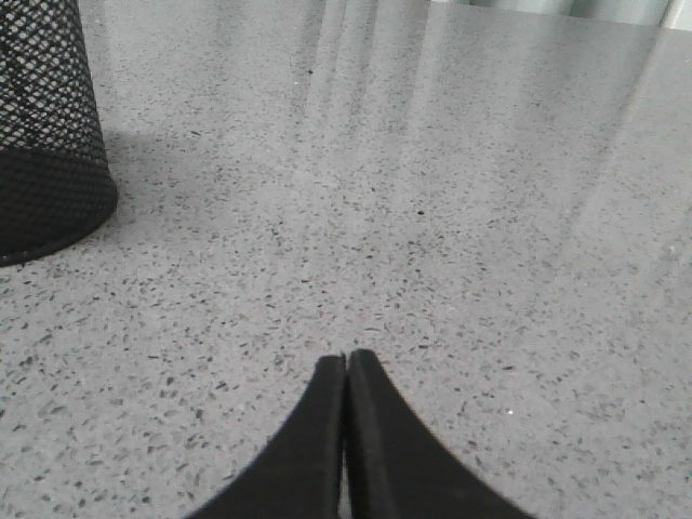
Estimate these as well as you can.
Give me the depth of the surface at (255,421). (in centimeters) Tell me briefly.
The surface at (255,421) sits 14.9 cm from the camera.
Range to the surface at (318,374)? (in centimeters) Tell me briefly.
The depth of the surface at (318,374) is 10.1 cm.
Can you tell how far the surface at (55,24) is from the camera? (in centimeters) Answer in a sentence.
Relative to the camera, the surface at (55,24) sits at a depth of 17.9 cm.
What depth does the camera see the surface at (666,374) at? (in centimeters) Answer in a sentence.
The picture puts the surface at (666,374) at a depth of 18.1 cm.
